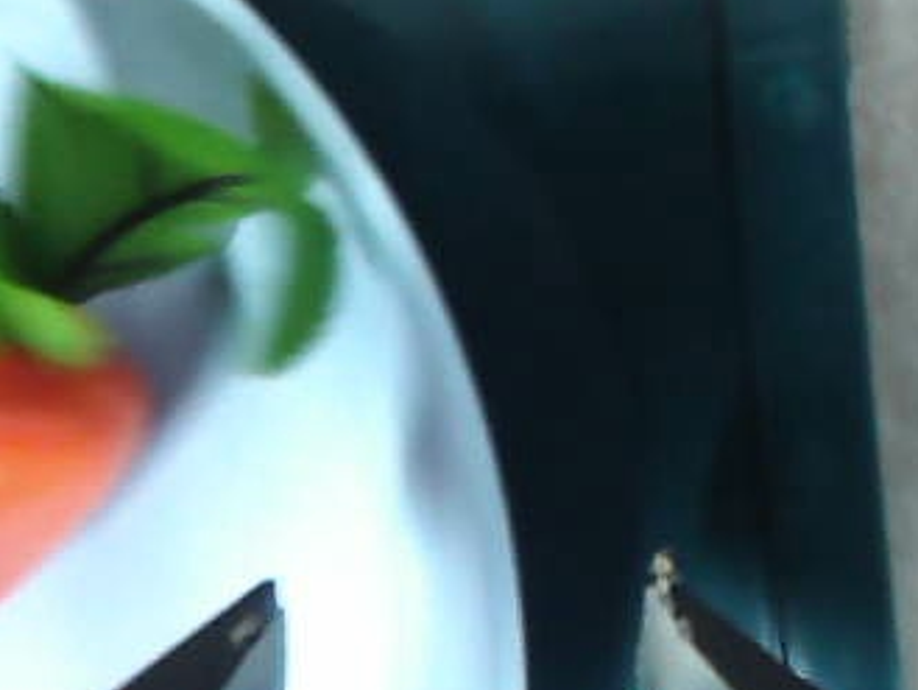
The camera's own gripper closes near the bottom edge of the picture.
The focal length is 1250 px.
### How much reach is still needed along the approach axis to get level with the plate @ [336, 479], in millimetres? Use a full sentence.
In the pointing direction, the distance still to close between the jaws and the plate @ [336, 479] is 42 millimetres.

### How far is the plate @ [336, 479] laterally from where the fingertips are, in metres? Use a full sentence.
The off-center distance of the plate @ [336, 479] from the gripper centerline is 0.018 metres left.

